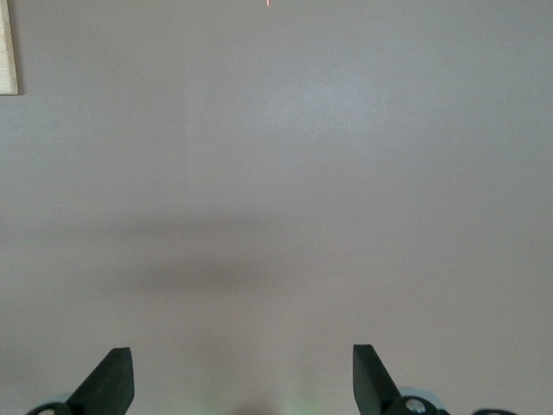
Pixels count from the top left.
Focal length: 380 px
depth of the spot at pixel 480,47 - 0.609 metres.
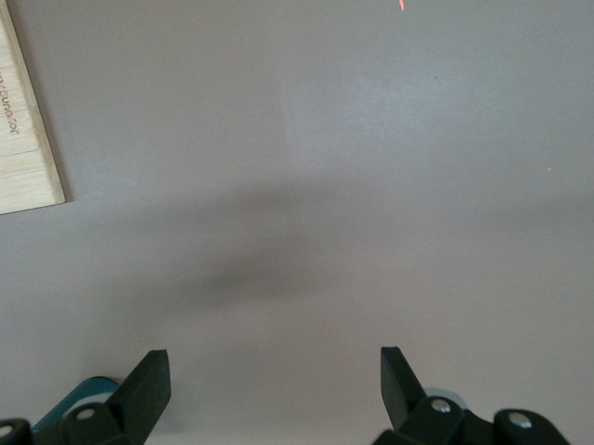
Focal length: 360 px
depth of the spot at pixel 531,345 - 0.418 metres.
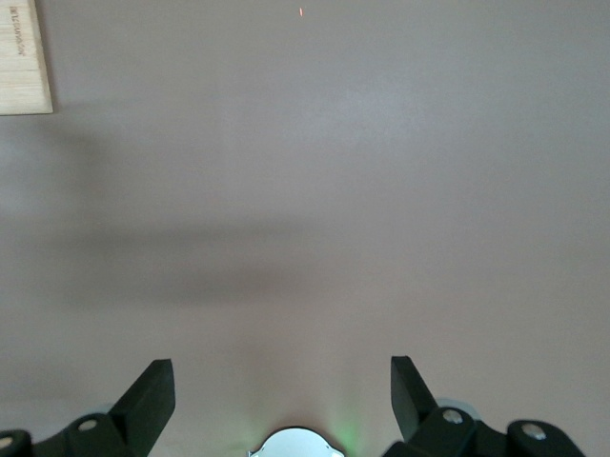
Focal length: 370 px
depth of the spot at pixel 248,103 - 0.598 metres.
